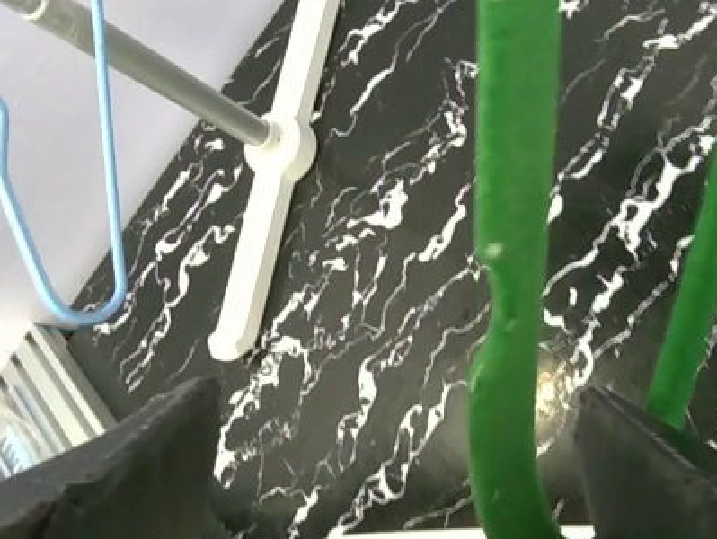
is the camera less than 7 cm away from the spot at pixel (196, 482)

no

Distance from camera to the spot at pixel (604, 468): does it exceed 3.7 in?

yes

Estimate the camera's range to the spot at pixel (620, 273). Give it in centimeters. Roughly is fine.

About 46 cm.

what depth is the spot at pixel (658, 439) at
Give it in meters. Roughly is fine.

It's 0.10 m away.

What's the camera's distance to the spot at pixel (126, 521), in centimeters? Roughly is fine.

10 cm.

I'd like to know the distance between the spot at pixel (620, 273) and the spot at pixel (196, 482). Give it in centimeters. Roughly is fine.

Roughly 39 cm in a straight line.

